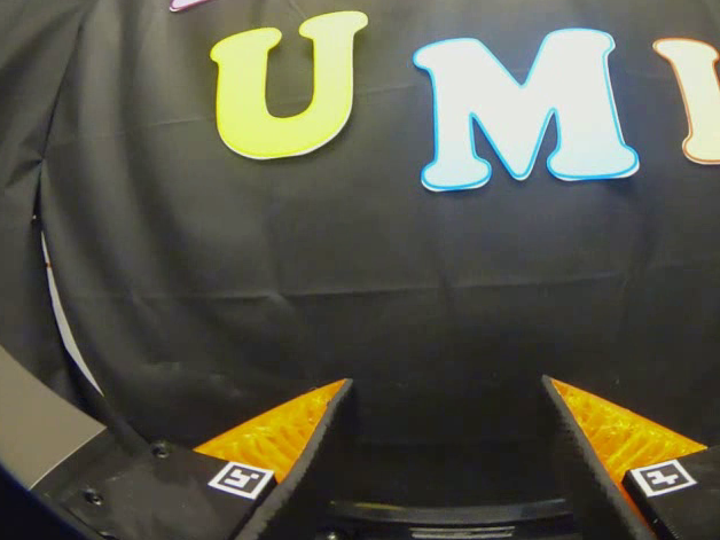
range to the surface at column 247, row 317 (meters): 0.691
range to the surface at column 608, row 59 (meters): 0.421
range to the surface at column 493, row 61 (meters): 0.484
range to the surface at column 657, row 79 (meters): 0.399
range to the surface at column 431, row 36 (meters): 0.512
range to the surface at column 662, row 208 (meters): 0.448
